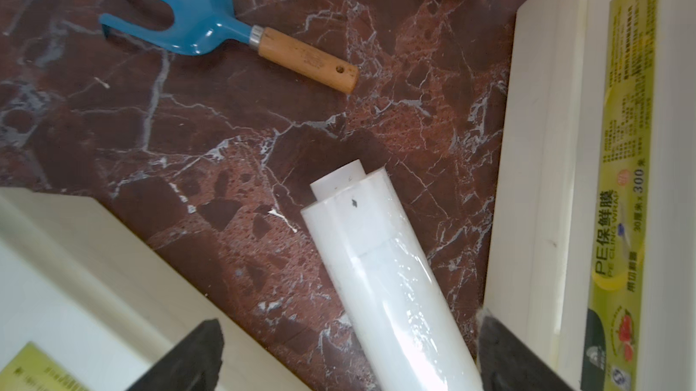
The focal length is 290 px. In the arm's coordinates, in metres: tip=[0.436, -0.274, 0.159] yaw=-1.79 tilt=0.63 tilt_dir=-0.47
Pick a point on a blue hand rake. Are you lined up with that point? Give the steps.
Blue hand rake: pixel (205, 25)
Spot straight below the gripper: (316, 263)
Offset right in the picture ~ -0.088 m
Offset up in the picture ~ 0.169 m
Picture right, in the arm's axes = (cos(yaw), sin(yaw)) = (cos(-1.79), sin(-1.79)) = (-0.217, -0.976)
Picture up, in the arm's axes = (-sin(yaw), cos(yaw)) = (0.976, -0.217)
Move = offset right * picture right + offset up * picture up = -0.088 * (-0.217, -0.976) + 0.169 * (0.976, -0.217) = (0.184, 0.049) m
New position = tip + move = (0.436, -0.274) + (0.184, 0.049) = (0.620, -0.225) m
Length of the move = sqrt(0.184**2 + 0.049**2) = 0.190 m
Lined up (within 0.02 m)? 0.190 >= 0.02, so no
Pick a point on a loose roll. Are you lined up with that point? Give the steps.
Loose roll: pixel (397, 293)
Spot straight below the gripper: (316, 263)
Offset right in the picture ~ 0.048 m
Offset up in the picture ~ -0.010 m
Picture right, in the arm's axes = (cos(yaw), sin(yaw)) = (cos(-1.79), sin(-1.79)) = (-0.217, -0.976)
Picture up, in the arm's axes = (-sin(yaw), cos(yaw)) = (0.976, -0.217)
Move = offset right * picture right + offset up * picture up = 0.048 * (-0.217, -0.976) + (-0.010) * (0.976, -0.217) = (-0.020, -0.045) m
New position = tip + move = (0.436, -0.274) + (-0.020, -0.045) = (0.416, -0.319) m
Length of the move = sqrt((-0.020)**2 + (-0.045)**2) = 0.049 m
Lined up (within 0.02 m)? 0.049 >= 0.02, so no
